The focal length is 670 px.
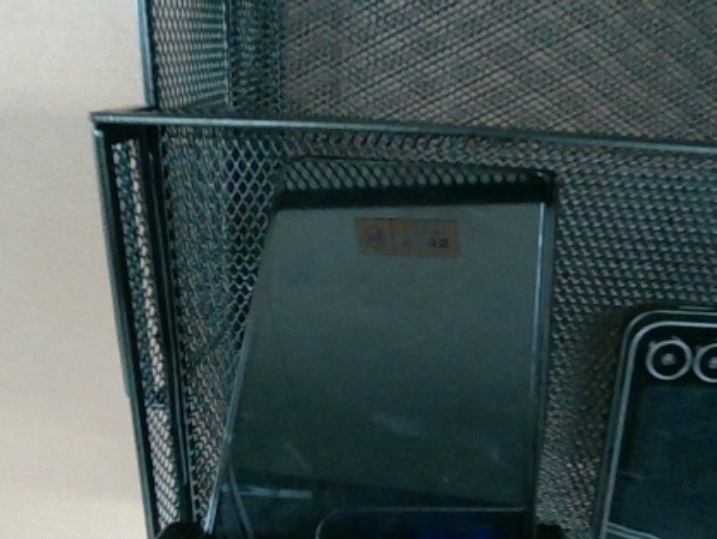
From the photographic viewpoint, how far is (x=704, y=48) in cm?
27.7

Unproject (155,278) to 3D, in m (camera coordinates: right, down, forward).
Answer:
(-0.058, 0.003, 0.197)

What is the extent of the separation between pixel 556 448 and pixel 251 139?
0.165 metres

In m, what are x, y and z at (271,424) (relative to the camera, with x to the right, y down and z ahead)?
(-0.019, 0.035, 0.148)

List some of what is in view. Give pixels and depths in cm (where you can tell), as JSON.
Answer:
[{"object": "long black phone", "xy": [381, 445], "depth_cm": 14.3}, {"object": "mesh basket", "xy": [150, 321]}]

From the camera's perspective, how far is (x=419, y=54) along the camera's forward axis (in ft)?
0.959

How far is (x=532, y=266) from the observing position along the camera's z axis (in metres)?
0.152

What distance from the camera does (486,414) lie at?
142 millimetres

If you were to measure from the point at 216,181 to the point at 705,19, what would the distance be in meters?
0.216

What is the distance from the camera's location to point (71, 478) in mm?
392

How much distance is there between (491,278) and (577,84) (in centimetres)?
17.2

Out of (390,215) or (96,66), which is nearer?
(390,215)

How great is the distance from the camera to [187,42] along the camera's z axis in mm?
209

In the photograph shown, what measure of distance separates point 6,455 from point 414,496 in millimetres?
338

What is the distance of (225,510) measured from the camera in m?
0.143

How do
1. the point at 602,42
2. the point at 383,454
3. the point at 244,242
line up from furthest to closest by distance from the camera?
1. the point at 602,42
2. the point at 244,242
3. the point at 383,454

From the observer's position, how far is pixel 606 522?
0.634 feet

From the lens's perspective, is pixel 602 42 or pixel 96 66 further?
pixel 96 66
